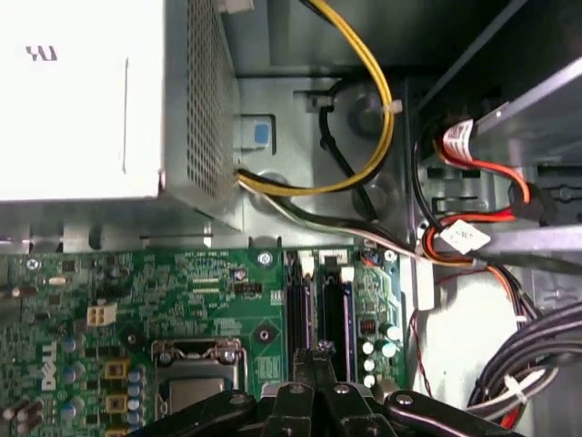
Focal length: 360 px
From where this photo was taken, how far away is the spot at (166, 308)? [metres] Roughly 0.206m from the viewpoint.
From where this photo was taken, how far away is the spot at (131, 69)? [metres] Roughly 0.071m from the viewpoint.
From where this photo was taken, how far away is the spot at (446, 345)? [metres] Roughly 0.224m from the viewpoint.
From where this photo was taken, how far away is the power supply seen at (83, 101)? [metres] Roughly 0.070m from the viewpoint.
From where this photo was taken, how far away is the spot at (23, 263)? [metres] Roughly 0.206m from the viewpoint.
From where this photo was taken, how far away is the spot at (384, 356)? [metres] Roughly 0.202m from the viewpoint.
